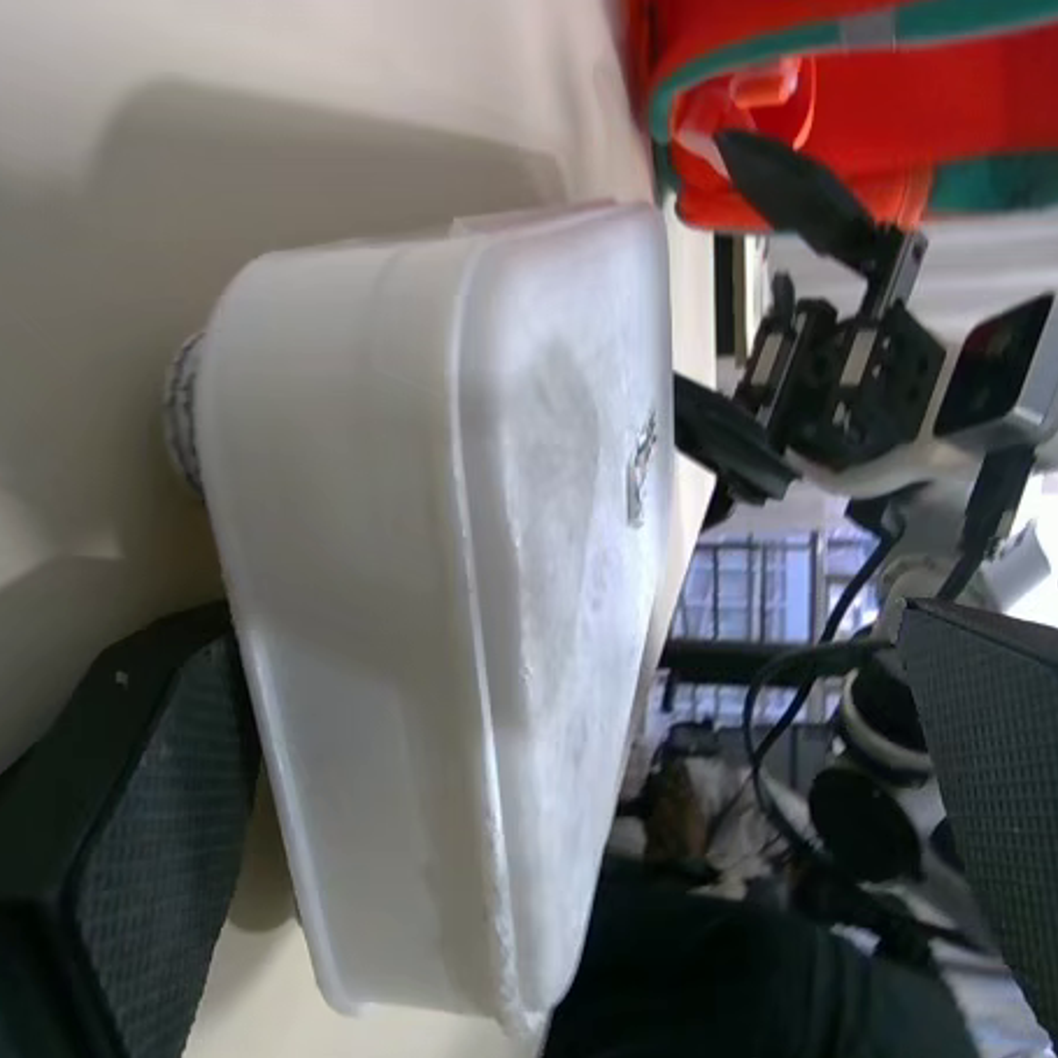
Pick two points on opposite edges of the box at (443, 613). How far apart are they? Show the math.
Actual span ≈ 7.2 cm
Opposite edges: (424, 239), (464, 1012)
Span in the image = sqrt((464 - 424)^2 + (1012 - 239)^2) = 774 px
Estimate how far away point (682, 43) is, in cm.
29.5
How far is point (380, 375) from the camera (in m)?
0.066
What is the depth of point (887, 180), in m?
0.407
